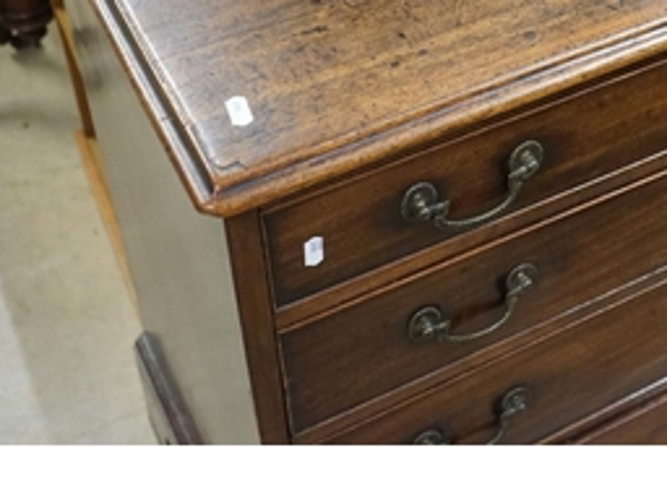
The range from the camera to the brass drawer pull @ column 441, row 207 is 1.5 m.
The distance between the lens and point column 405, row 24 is 1.5 m.
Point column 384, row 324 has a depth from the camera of 1.5 m.
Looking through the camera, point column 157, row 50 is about 1.4 m away.
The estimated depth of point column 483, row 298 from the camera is 1.6 m.
